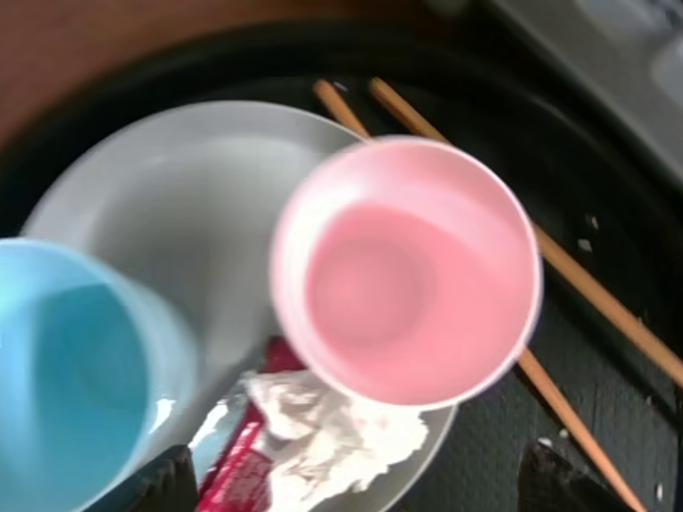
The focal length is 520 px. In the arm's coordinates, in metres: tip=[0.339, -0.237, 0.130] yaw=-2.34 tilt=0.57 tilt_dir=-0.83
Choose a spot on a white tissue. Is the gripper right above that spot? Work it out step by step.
White tissue: pixel (350, 436)
Spot straight below the gripper: (344, 401)
Gap right in the picture ≈ 0.003 m
Gap up in the picture ≈ -0.014 m
Picture right, in the arm's axes = (cos(yaw), sin(yaw)) = (cos(-2.34), sin(-2.34)) = (-0.696, -0.718)
Picture up, in the arm's axes = (-sin(yaw), cos(yaw)) = (0.718, -0.696)
Move = gap right × picture right + gap up × picture up = 0.003 × (-0.696, -0.718) + (-0.014) × (0.718, -0.696) = (-0.012, 0.008) m
Target = tip + move = (0.339, -0.237) + (-0.012, 0.008) = (0.327, -0.229) m
Distance to move = √((-0.012)² + 0.008²) = 0.014 m
Lined up (within 0.02 m)? 0.014 < 0.02, so yes
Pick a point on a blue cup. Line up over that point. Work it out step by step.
Blue cup: pixel (27, 382)
Spot straight below the gripper: (344, 401)
Gap right in the picture ≈ -0.113 m
Gap up in the picture ≈ 0.009 m
Picture right, in the arm's axes = (cos(yaw), sin(yaw)) = (cos(-2.34), sin(-2.34)) = (-0.696, -0.718)
Picture up, in the arm's axes = (-sin(yaw), cos(yaw)) = (0.718, -0.696)
Move = gap right × picture right + gap up × picture up = -0.113 × (-0.696, -0.718) + 0.009 × (0.718, -0.696) = (0.085, 0.075) m
Target = tip + move = (0.339, -0.237) + (0.085, 0.075) = (0.424, -0.162) m
Distance to move = √(0.085² + 0.075²) = 0.113 m
Already lined up (within 0.02 m)? 0.113 ≥ 0.02, so no
